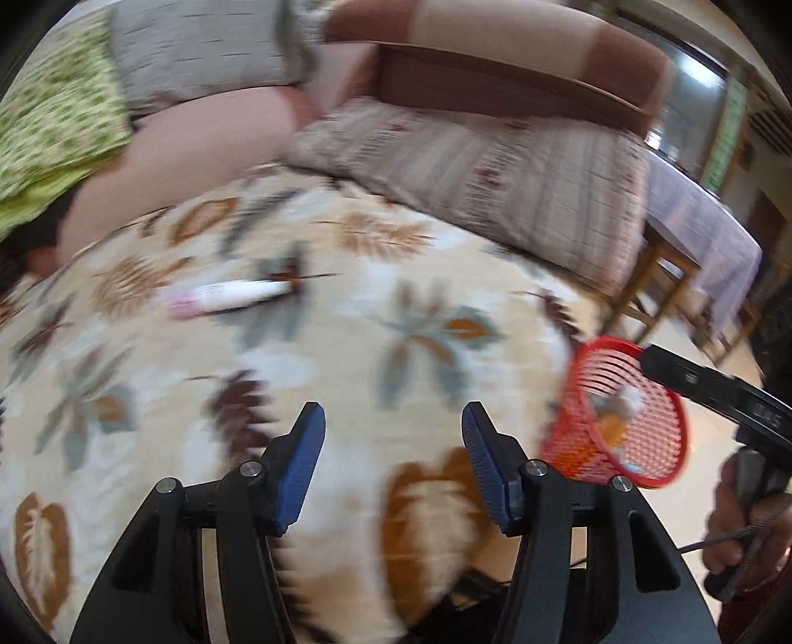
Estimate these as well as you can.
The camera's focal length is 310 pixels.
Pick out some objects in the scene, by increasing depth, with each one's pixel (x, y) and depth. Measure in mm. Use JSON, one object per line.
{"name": "white tube", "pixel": [232, 294], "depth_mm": 285}
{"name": "striped cushion", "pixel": [568, 193], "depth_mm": 395}

